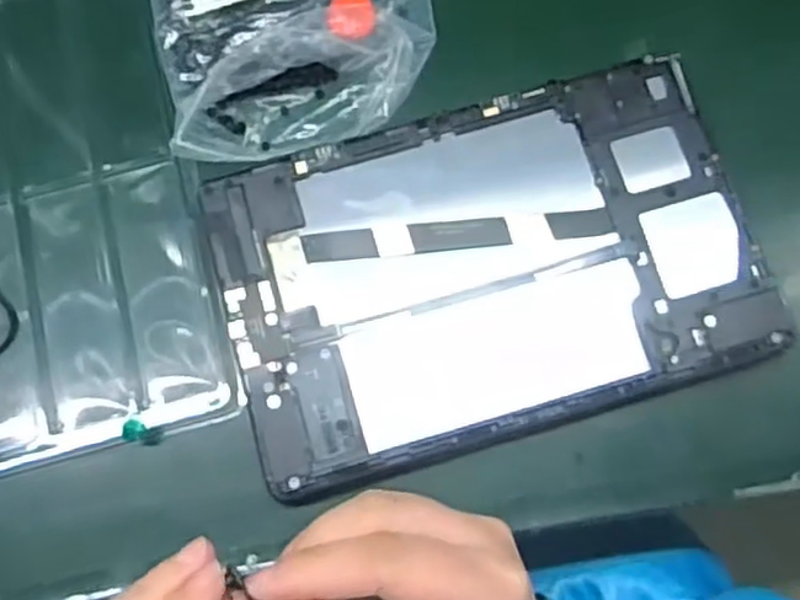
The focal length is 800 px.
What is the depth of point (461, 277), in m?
0.359
